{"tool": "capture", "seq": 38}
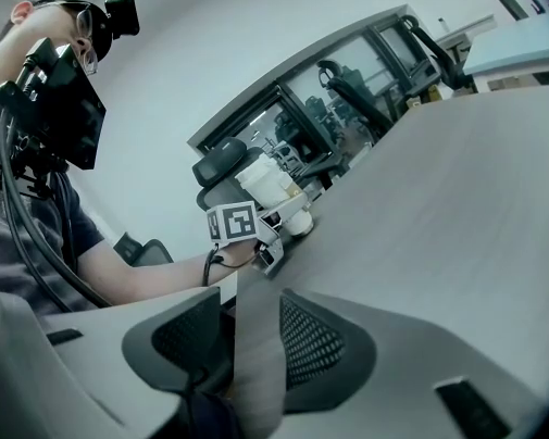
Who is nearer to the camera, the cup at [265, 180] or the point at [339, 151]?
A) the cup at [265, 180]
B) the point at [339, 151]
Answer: A
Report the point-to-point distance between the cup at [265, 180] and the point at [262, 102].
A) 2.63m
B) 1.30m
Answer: B
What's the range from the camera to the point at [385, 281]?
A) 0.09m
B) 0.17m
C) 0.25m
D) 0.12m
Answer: B
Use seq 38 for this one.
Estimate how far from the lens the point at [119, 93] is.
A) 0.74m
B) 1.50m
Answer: A
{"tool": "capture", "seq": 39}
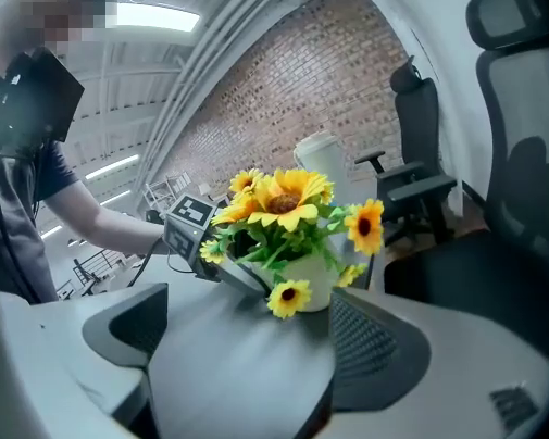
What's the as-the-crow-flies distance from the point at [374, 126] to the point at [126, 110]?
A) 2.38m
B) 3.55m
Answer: B
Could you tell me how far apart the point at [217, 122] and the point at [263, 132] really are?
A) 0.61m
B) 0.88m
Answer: B
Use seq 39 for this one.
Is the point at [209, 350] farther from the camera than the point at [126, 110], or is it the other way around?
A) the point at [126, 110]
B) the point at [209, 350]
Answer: A
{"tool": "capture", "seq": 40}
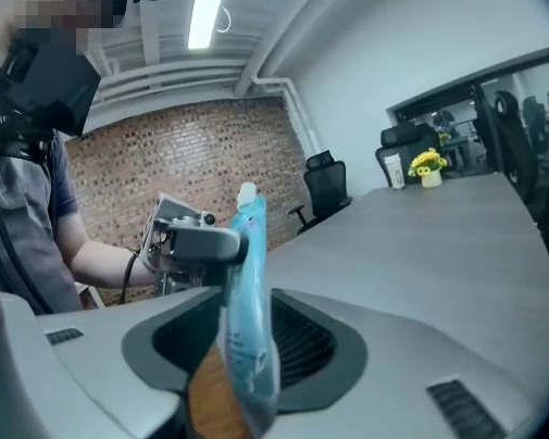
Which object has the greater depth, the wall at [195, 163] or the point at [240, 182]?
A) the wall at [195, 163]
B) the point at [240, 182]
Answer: B
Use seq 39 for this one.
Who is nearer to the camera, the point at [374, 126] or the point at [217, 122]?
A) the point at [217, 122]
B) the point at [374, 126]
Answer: B
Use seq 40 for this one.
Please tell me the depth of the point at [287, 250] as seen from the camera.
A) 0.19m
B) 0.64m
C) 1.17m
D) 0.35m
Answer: B
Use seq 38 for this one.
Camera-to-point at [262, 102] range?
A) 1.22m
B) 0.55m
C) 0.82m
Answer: A
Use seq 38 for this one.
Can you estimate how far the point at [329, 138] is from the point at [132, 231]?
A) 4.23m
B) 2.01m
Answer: B
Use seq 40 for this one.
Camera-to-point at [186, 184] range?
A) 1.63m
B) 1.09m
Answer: A
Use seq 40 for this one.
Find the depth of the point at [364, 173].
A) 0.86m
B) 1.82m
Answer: B
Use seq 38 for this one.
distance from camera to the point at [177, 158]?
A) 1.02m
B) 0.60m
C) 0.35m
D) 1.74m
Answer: A
